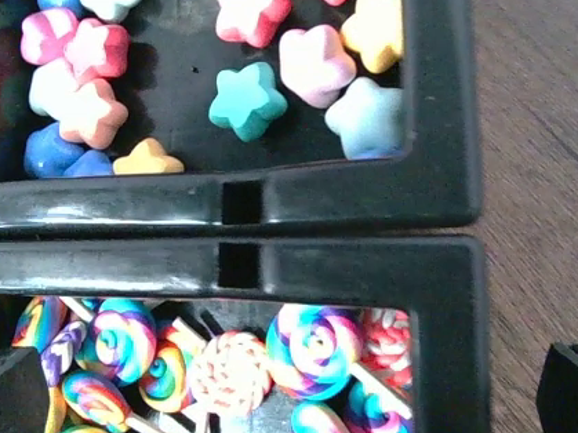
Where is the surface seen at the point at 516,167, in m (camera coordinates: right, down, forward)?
(0.061, -0.013, 0.143)

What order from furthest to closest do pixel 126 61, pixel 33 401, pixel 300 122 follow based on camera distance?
pixel 126 61 → pixel 300 122 → pixel 33 401

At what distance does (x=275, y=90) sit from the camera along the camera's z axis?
15.7 cm

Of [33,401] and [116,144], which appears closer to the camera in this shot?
[33,401]

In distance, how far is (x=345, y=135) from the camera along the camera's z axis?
146 millimetres

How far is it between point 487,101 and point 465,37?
0.261 feet

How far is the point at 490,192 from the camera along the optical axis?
14.5cm

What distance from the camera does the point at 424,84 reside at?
75 mm

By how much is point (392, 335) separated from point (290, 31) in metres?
0.095

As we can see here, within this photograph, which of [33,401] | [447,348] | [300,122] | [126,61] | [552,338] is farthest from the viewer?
[126,61]

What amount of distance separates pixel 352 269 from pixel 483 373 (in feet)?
0.069

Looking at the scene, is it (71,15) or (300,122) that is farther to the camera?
(71,15)

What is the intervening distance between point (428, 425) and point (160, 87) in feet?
0.481

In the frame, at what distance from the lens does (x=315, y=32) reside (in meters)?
0.146

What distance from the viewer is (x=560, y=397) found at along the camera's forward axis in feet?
0.296

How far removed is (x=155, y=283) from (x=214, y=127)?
0.096 meters

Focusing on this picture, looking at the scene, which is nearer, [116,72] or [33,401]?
[33,401]

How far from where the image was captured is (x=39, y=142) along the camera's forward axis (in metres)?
0.184

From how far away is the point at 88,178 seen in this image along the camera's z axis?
0.311 ft

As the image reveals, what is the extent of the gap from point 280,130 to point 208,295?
0.091 metres

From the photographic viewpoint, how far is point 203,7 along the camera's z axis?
0.180 metres

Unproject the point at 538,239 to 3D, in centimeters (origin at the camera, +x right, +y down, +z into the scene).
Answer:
(6.5, 0.6, 14.0)

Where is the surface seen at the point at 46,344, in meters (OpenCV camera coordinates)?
(-0.076, 0.040, 0.170)
